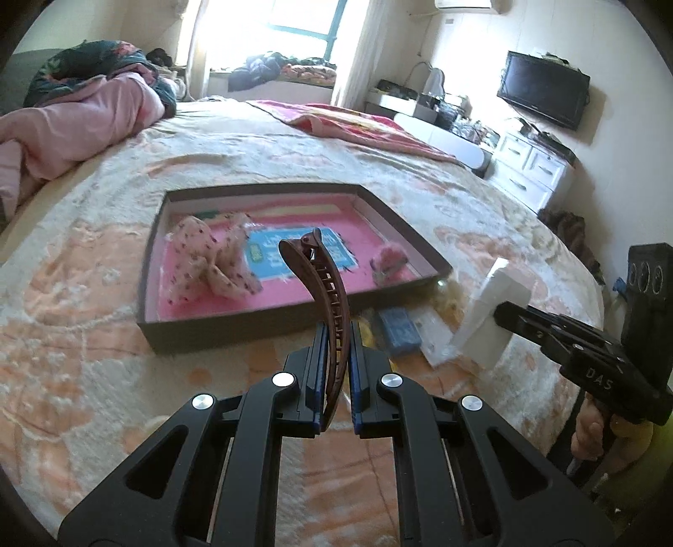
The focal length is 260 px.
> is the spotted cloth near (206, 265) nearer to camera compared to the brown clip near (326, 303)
no
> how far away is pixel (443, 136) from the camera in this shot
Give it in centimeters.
approximately 180.4 centimeters
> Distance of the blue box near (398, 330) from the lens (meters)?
approximately 0.202 meters
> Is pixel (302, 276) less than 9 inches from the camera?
yes
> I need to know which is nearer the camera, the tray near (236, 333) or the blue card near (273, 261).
the tray
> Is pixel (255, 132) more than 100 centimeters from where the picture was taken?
no
